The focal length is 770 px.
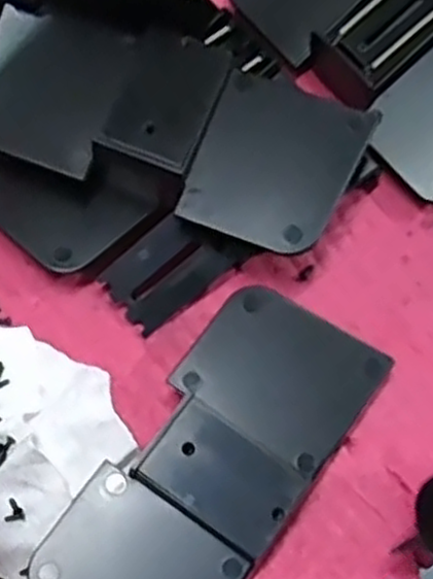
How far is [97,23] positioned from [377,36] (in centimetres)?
12.7

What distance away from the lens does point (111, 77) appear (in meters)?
0.342

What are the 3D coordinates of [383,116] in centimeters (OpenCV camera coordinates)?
(7.5, -7.5, 37.7)

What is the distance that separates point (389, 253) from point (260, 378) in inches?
3.82

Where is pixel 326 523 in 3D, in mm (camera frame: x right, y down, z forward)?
(46, 97, 311)

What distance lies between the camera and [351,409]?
12.37 inches

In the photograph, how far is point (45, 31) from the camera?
34.9cm

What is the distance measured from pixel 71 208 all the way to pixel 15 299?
0.047m

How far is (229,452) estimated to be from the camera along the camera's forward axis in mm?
290

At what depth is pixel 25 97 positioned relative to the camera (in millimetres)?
340

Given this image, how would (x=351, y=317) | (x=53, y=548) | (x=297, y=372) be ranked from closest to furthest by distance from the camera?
1. (x=53, y=548)
2. (x=297, y=372)
3. (x=351, y=317)

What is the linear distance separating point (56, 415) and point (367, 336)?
0.467 ft

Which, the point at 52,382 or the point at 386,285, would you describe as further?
the point at 386,285

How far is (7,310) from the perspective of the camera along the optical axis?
0.340m

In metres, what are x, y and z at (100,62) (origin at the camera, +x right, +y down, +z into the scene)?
(-0.050, -0.094, 0.345)

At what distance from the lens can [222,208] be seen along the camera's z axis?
0.327 meters

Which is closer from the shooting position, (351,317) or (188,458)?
(188,458)

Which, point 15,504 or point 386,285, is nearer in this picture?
point 15,504

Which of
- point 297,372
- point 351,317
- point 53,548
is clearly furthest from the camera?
point 351,317

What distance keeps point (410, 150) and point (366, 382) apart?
0.114 m

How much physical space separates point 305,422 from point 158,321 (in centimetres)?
8.0

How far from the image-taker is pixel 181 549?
0.926 feet

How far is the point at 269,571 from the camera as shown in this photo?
30.1cm
